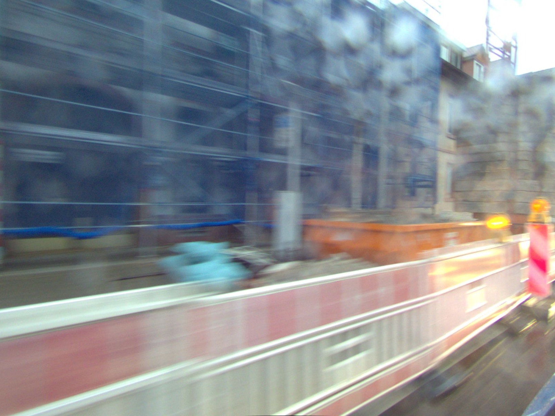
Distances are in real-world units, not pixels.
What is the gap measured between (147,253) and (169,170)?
2665mm

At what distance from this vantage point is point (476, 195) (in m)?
10.6

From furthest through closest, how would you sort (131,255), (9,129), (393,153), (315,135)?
(393,153) > (315,135) > (131,255) > (9,129)

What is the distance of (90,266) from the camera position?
6.56 metres

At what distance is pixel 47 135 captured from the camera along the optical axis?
20.3 ft

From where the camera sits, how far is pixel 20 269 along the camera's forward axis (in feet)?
20.2

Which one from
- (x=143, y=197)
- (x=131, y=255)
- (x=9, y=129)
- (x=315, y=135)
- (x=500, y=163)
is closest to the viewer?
(x=9, y=129)

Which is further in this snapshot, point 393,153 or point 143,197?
point 393,153

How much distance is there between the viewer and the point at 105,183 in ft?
27.8

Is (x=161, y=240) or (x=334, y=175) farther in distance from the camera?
(x=334, y=175)

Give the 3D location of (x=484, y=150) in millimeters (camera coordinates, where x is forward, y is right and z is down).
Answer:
(10364, 6371, -1708)

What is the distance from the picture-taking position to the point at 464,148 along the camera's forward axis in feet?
35.8

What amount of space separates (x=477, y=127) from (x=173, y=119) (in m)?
8.99

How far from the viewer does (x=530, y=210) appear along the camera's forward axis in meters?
9.78

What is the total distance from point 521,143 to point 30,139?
12222 millimetres

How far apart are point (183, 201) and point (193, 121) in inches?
91.1

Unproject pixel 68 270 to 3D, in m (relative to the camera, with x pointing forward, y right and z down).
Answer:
(6.32, -3.75, 1.07)

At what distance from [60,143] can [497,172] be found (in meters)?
11.4

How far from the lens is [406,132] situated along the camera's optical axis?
645 inches

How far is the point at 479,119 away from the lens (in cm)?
1042

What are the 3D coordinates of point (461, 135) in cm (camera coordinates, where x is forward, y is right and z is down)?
(1101, 599, -227)

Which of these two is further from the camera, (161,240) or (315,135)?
(315,135)

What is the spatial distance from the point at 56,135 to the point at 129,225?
9.00ft
